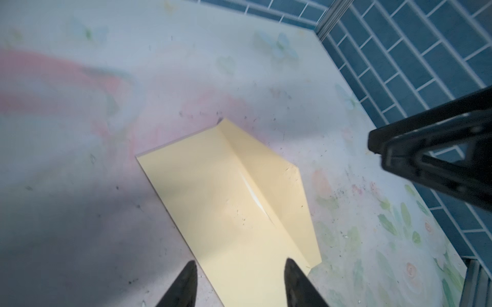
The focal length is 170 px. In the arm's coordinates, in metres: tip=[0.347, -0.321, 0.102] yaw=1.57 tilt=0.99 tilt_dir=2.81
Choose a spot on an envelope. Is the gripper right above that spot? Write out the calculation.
Envelope: at (226, 198)
Going straight down, the gripper lands at: (194, 263)
Error right in the image ≈ 0.031 m
Error up in the image ≈ 0.065 m
Image right, in the arm's axes = (cos(yaw), sin(yaw)) = (cos(1.57), sin(1.57)) = (0.001, 1.000)
Image up, in the arm's axes = (-sin(yaw), cos(yaw)) = (-1.000, 0.001)
Move = error right × image right + error up × image up = 0.031 × (0.001, 1.000) + 0.065 × (-1.000, 0.001) = (-0.065, 0.031) m
New position = tip + move = (0.347, -0.321) + (-0.065, 0.031) = (0.282, -0.290) m
Length of the move = √((-0.065)² + 0.031²) = 0.072 m
Lined up (within 0.02 m)? 0.072 ≥ 0.02, so no
